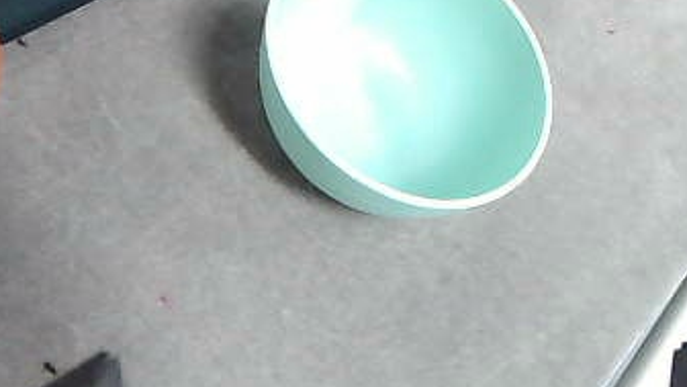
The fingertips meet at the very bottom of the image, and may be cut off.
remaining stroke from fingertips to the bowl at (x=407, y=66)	0.304 m
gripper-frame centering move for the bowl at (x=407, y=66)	right by 0.003 m; down by 0.041 m
